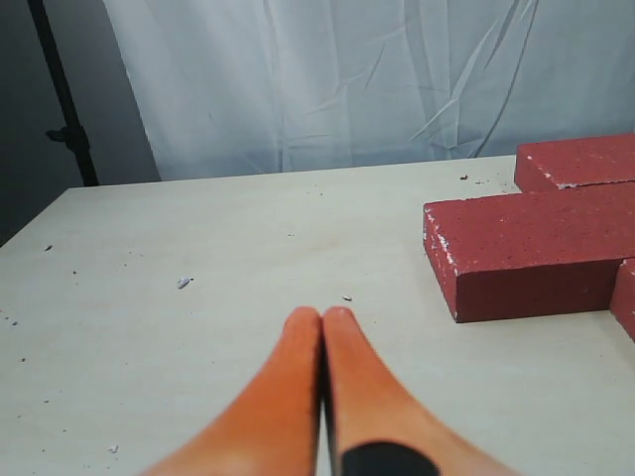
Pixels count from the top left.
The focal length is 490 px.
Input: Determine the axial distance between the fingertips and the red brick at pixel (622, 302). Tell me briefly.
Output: Approx. 8.9 inches.
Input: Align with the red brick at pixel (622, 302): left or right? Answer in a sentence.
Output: I'm going with right.
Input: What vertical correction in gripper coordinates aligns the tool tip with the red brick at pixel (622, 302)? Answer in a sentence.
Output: It's 4.7 inches down in the gripper's frame.
